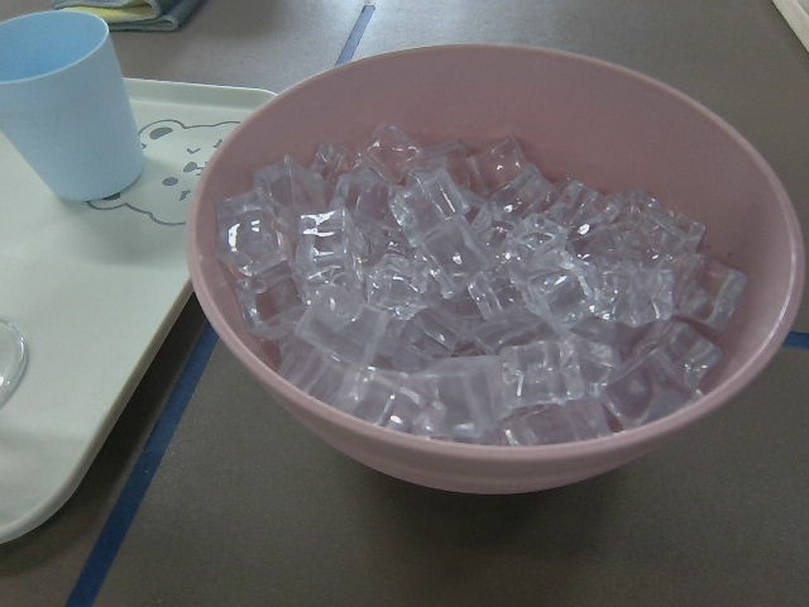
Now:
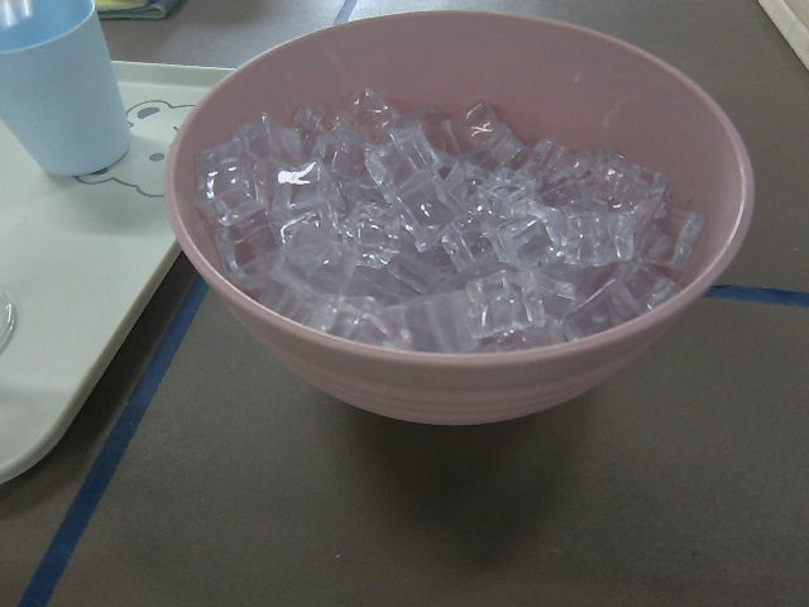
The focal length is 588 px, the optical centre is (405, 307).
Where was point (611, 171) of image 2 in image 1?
[645, 217]
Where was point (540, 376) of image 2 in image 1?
[584, 464]
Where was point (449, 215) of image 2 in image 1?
[477, 264]
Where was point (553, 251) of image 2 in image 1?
[586, 304]
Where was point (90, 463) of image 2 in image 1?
[105, 515]
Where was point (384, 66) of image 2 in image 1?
[408, 100]
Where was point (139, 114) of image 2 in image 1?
[151, 134]
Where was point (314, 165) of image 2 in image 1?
[337, 211]
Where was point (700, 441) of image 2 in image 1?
[734, 500]
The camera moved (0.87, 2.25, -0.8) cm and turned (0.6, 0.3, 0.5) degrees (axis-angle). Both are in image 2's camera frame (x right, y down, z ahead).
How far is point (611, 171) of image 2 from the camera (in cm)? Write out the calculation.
Match in image 1: (645, 217)
Lens distortion: small
Corrected for the turn = (645, 217) rotated by (-0.6, -0.3, -0.5) degrees = (640, 221)
Shift in y = 221 - 171 = 50 px
Pixels from centre = 221 - 307 = -86 px
Depth = (focal length * move down - pixels from centre * move ahead) / shift = (588 * 2.25 - (-86) * (-0.8)) / 50 = (1323 - 68.8) / 50 = 1254.2 / 50 = 25.1 cm
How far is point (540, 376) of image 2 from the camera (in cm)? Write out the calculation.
Match in image 1: (584, 464)
Lens distortion: small
Corrected for the turn = (584, 464) rotated by (-0.6, -0.3, -0.5) degrees = (583, 469)
Shift in y = 469 - 376 = 93 px
Pixels from centre = 469 - 307 = 162 px
Depth = (focal length * move down - pixels from centre * move ahead) / shift = (588 * 2.25 - 162 * (-0.8)) / 93 = (1323 - (-129.6)) / 93 = 1452.6 / 93 = 15.6 cm
